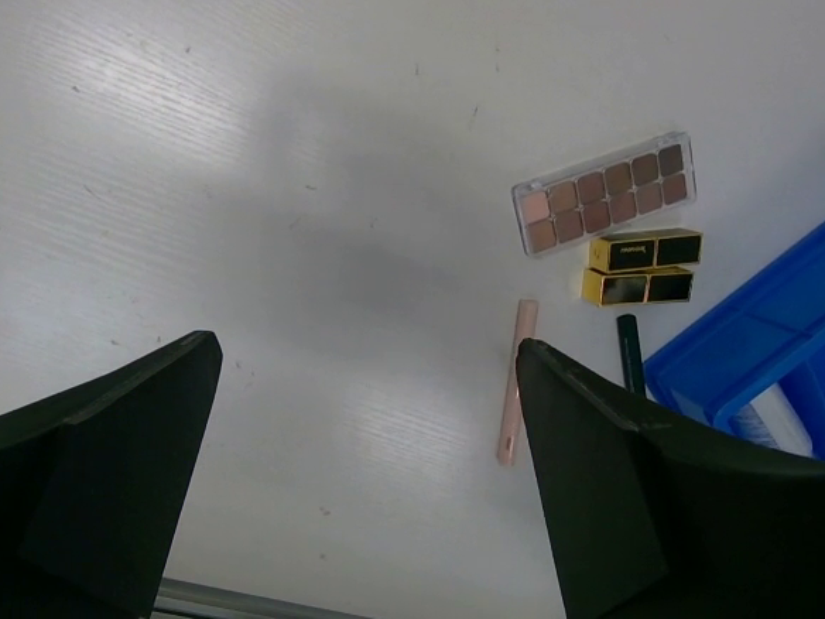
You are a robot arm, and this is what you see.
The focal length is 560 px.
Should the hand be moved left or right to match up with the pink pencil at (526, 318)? Right, no doubt.
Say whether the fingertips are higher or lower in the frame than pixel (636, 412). The fingertips are higher in the frame.
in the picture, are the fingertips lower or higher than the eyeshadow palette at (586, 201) The fingertips are lower in the picture.
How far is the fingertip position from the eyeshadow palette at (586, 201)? 0.279 m away.
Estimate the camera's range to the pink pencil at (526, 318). Maybe 0.395 m.
